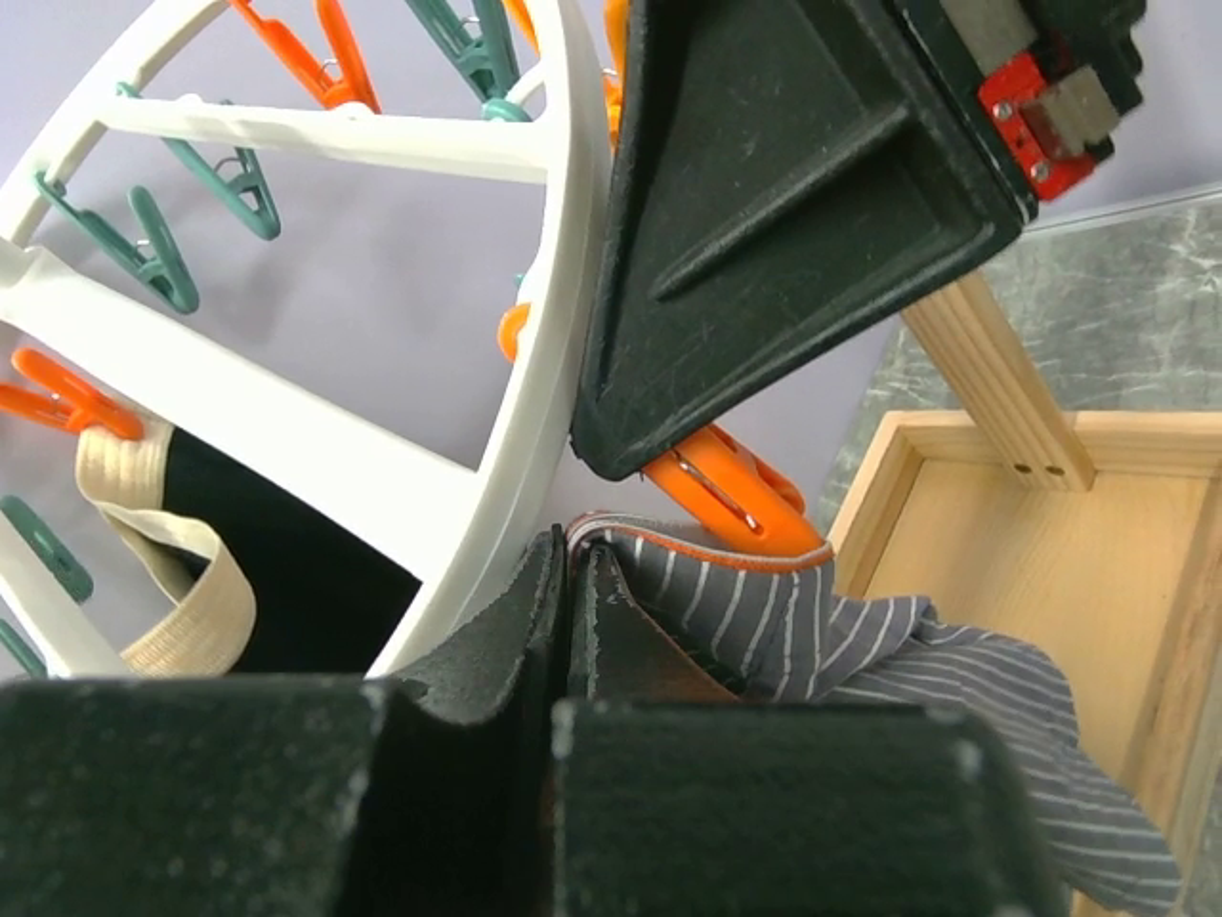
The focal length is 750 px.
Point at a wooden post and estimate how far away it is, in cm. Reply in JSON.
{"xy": [961, 325], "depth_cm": 40.5}
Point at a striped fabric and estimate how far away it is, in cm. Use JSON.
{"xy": [760, 619], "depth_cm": 14.5}
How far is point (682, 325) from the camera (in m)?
0.132
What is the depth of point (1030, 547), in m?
0.488
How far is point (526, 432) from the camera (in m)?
0.137
